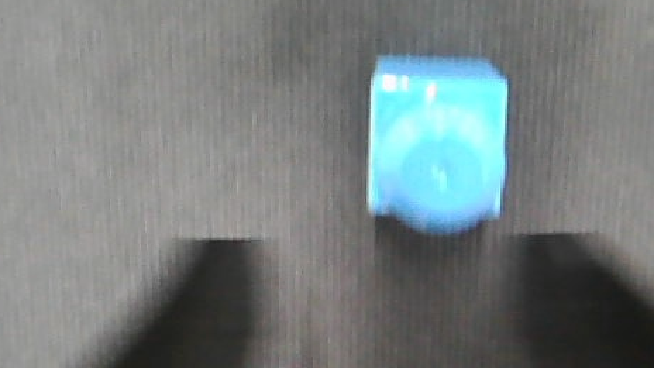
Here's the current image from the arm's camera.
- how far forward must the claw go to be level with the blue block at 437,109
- I'd say 1.5 in.
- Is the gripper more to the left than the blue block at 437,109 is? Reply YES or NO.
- YES.
